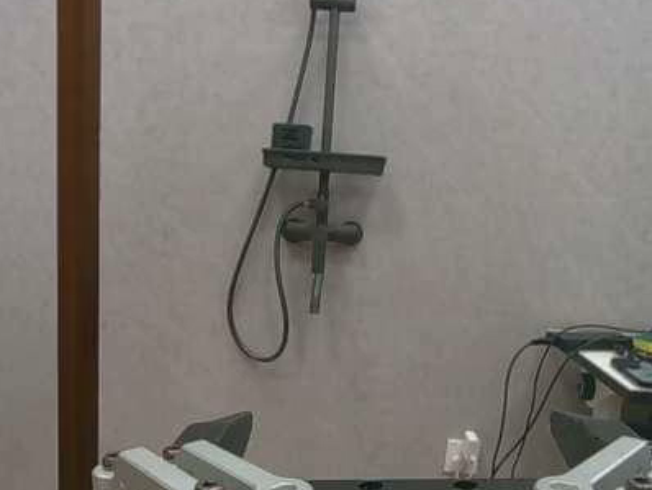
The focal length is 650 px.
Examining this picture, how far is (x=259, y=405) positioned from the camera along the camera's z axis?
1606 millimetres

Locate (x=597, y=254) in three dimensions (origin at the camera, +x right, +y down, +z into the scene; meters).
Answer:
(0.665, 0.024, 1.541)

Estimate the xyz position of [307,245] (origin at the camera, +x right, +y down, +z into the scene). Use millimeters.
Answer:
(-43, 2, 1567)

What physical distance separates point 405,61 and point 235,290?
0.682m

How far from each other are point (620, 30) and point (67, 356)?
138.4cm

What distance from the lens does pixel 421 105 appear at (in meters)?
1.535

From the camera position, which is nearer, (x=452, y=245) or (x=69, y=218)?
(x=69, y=218)

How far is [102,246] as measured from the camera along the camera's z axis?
159.6 centimetres

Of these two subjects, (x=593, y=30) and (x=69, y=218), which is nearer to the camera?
(x=69, y=218)

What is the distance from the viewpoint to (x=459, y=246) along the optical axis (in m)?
1.556

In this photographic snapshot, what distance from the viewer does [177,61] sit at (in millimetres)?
1555

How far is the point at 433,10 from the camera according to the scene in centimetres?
151.8

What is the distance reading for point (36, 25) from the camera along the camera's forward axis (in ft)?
5.136

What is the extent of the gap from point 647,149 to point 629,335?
46.2 centimetres

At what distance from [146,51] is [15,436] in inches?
39.51

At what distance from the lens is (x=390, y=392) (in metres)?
1.590

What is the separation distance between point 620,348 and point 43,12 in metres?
1.491

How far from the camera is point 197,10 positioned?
60.80 inches

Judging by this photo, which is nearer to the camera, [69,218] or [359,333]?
[69,218]

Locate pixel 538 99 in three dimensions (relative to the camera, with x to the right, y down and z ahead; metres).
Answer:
(0.506, -0.347, 1.521)

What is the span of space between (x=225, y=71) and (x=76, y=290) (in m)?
0.862
